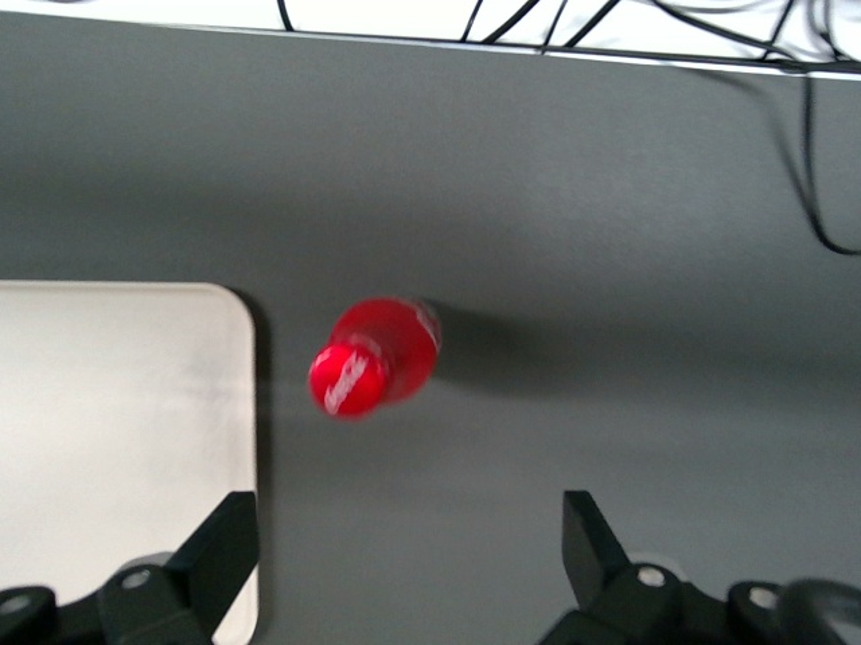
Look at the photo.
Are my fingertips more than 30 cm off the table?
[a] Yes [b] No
[b]
